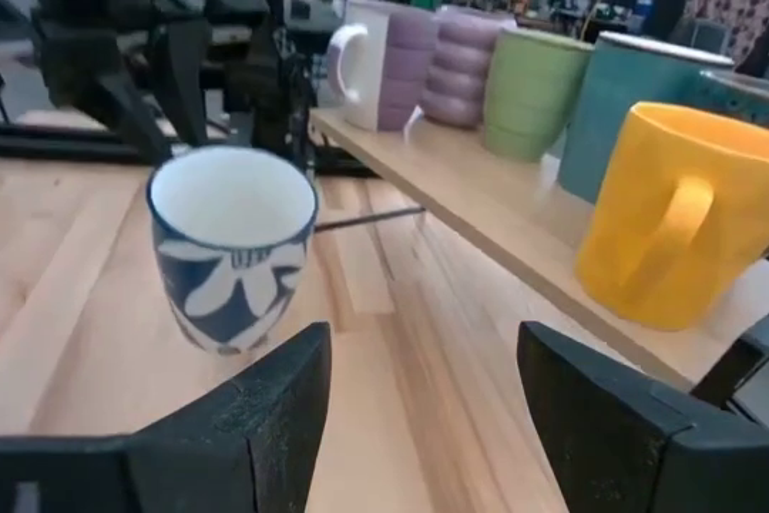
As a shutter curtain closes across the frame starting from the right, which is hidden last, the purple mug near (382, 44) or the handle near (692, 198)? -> the purple mug
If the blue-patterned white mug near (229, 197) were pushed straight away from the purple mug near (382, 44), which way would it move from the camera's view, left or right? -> left
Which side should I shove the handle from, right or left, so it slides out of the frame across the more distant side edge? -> right
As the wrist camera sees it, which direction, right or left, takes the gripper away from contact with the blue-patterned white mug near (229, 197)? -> right
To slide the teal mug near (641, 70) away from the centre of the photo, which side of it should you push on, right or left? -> left
